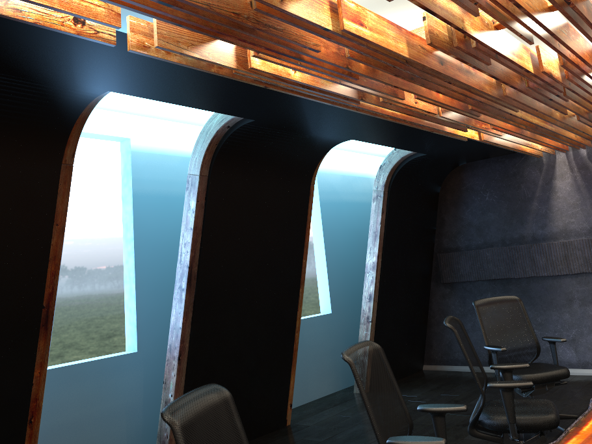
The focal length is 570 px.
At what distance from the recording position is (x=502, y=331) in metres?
5.93

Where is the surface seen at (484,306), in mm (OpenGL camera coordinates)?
(1912, -845, -5990)

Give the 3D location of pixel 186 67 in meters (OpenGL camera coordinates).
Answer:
(-0.71, 1.00, -3.59)

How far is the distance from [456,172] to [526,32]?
5.71 metres

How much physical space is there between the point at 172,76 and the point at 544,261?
20.8 ft

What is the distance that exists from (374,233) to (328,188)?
129 centimetres

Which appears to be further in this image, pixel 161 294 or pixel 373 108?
pixel 161 294

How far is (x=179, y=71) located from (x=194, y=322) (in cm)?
269

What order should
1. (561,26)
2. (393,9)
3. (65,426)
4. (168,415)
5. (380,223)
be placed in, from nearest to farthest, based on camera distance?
(168,415), (561,26), (393,9), (65,426), (380,223)

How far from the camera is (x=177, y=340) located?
5.51 meters

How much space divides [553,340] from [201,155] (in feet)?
12.5

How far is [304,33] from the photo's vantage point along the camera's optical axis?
3.11m

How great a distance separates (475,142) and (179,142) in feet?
11.9

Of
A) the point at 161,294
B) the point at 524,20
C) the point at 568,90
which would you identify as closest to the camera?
the point at 524,20

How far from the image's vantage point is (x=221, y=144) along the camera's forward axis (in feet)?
17.5

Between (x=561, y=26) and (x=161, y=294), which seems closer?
(x=561, y=26)

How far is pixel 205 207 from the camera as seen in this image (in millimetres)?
5450

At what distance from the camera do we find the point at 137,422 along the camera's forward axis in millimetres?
5950

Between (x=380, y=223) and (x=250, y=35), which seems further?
(x=380, y=223)

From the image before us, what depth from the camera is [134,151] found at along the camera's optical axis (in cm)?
623

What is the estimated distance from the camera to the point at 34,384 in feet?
14.6

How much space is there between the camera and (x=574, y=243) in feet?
25.8

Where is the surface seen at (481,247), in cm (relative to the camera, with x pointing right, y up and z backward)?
(278, -37, -872)
